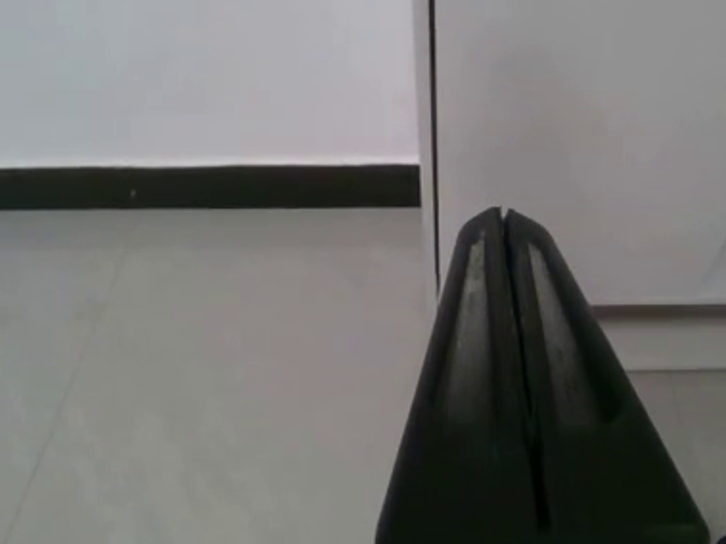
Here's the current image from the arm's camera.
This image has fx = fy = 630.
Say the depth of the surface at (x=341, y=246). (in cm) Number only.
75.6

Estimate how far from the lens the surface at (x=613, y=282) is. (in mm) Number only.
505

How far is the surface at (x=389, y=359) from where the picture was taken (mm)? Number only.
667

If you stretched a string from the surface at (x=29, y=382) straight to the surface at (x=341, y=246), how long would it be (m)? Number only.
0.354

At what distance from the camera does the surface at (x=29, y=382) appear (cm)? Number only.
69.7

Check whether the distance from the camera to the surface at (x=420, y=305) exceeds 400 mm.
yes

